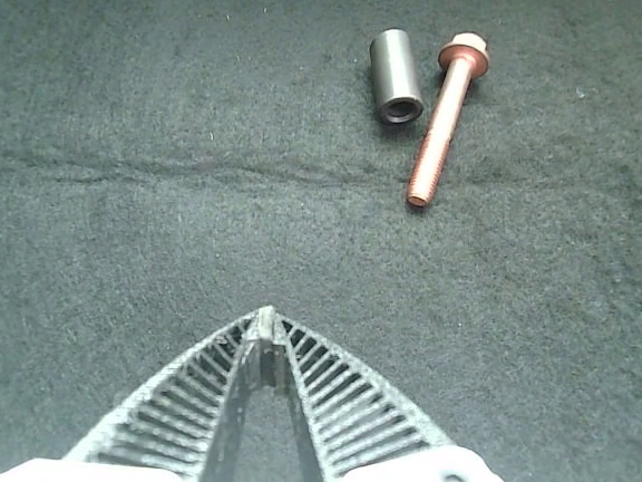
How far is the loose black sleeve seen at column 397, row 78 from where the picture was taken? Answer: 19.9 centimetres
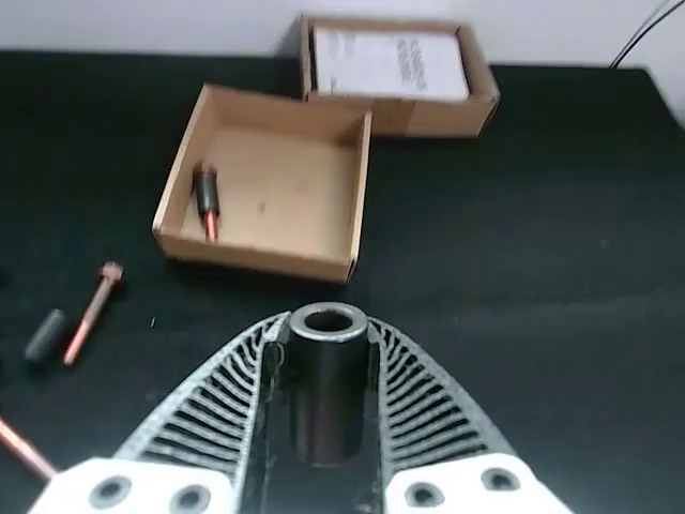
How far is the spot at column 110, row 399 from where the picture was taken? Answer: 34.5 centimetres
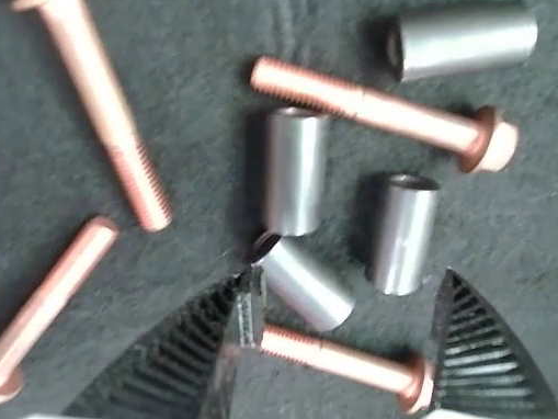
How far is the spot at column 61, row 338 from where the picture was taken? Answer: 18.3 centimetres
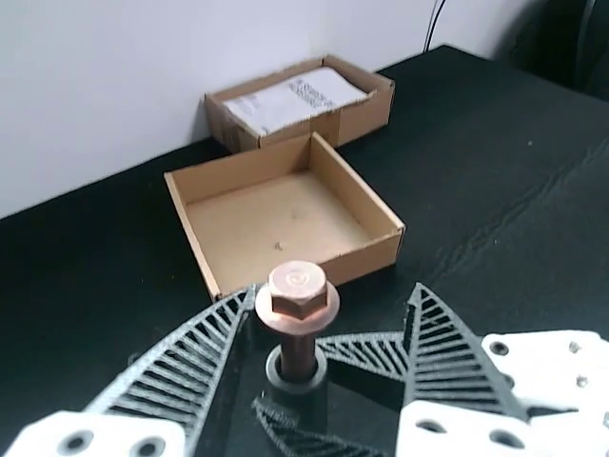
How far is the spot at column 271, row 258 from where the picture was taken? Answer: 36.1 centimetres
